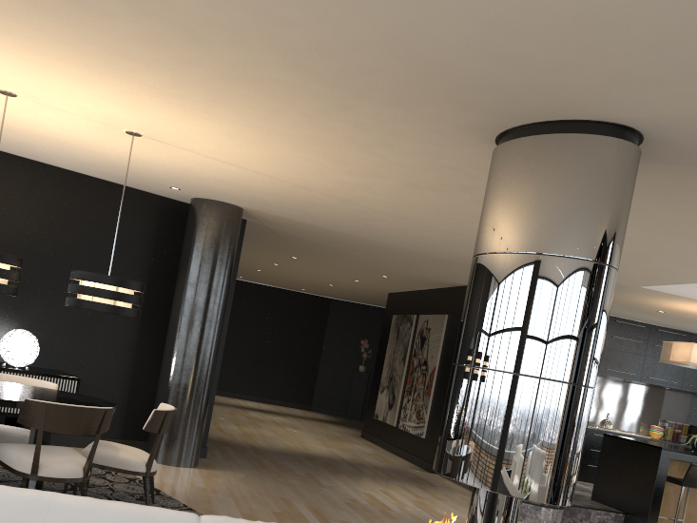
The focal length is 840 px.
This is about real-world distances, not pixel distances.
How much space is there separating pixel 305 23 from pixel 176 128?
8.04 feet

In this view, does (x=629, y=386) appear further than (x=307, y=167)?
Yes

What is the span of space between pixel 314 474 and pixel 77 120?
5083 mm

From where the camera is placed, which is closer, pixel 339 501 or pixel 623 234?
pixel 623 234

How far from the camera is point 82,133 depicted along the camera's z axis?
6566 millimetres

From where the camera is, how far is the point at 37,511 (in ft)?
8.40

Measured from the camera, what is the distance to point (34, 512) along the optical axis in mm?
2557

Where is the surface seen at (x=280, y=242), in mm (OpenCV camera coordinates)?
(-881, -245, 11040)

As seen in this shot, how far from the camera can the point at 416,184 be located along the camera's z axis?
622cm

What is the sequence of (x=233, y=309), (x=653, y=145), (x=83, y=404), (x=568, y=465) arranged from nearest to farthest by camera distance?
1. (x=568, y=465)
2. (x=653, y=145)
3. (x=83, y=404)
4. (x=233, y=309)

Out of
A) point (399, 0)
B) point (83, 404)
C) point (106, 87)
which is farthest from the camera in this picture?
point (83, 404)

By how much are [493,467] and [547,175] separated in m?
1.45

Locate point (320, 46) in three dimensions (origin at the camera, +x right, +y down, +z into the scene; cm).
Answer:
(-12, -93, 385)

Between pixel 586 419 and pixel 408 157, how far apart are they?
7.08 ft

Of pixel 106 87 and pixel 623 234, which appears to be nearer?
pixel 623 234

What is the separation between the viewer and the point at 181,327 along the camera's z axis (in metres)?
8.46

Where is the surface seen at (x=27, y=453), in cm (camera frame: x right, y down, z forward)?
(-208, 123, 525)

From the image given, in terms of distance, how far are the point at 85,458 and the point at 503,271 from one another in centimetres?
310

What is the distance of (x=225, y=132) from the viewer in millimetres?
5721

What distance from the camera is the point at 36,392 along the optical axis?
585 centimetres

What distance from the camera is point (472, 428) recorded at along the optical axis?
13.8 ft

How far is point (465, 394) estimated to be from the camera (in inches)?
170

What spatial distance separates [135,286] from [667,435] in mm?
10275
